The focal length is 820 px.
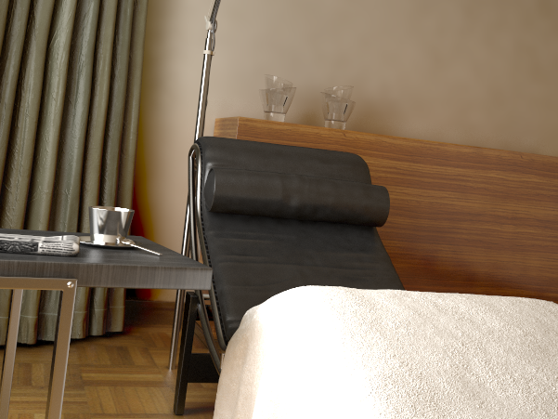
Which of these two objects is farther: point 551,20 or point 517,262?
point 551,20

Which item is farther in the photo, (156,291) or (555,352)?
(156,291)

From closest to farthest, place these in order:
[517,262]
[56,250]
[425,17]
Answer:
[56,250]
[517,262]
[425,17]

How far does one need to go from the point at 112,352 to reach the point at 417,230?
4.26 feet

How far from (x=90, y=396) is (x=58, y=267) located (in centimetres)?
109

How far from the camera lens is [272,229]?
2.46m

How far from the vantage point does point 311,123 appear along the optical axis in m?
3.70

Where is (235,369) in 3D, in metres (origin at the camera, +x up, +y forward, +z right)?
(-0.34, 1.79, -0.09)

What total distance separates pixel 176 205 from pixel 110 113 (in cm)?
58

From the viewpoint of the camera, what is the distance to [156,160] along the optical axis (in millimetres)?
3512

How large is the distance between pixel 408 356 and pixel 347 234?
121 centimetres

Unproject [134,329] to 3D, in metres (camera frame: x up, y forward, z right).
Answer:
(-0.48, 3.43, -0.59)

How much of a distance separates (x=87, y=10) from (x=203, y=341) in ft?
4.40

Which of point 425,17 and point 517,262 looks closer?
point 517,262

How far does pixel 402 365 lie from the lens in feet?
4.31

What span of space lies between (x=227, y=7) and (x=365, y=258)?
157cm

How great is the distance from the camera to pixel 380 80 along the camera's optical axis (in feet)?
12.4

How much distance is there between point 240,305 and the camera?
2.14 m

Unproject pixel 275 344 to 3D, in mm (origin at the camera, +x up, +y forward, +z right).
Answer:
(-245, 1533, -6)

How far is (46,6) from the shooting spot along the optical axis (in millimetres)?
2816

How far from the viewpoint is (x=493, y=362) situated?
54.4 inches

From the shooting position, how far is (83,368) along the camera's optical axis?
2.78m

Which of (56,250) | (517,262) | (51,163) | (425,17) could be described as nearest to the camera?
(56,250)
